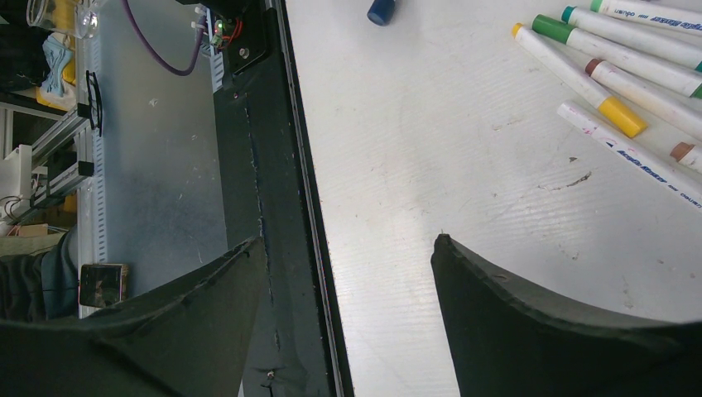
The depth of the point at (79, 258) is 702 millimeters.
From the lens, the point at (320, 341) is about 372 millimeters away.
Comparing the point at (442, 139) and the point at (271, 140), the more distant object is the point at (271, 140).
Looking through the camera, the point at (579, 165) is about 260 millimeters away.
Looking at the point at (407, 104) and the point at (558, 160), the one further back is the point at (407, 104).
The segment joining the point at (271, 140) and the point at (579, 165) has a length of 320 millimeters.
